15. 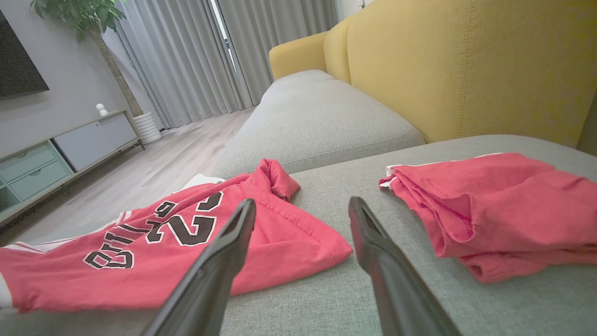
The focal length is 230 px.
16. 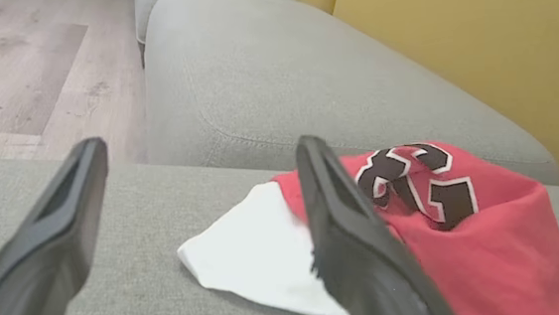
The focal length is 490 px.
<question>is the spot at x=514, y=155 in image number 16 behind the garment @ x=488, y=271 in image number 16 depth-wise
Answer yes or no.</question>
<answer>yes</answer>
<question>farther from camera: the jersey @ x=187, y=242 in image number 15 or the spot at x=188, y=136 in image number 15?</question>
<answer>the spot at x=188, y=136 in image number 15</answer>
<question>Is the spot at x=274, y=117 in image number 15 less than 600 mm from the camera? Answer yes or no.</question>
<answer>no</answer>
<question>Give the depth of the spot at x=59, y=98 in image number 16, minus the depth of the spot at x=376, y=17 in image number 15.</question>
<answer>571 mm</answer>
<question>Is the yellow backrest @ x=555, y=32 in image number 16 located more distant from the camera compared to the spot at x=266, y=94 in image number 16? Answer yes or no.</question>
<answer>yes</answer>
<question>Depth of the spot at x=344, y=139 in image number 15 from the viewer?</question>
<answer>549 mm</answer>
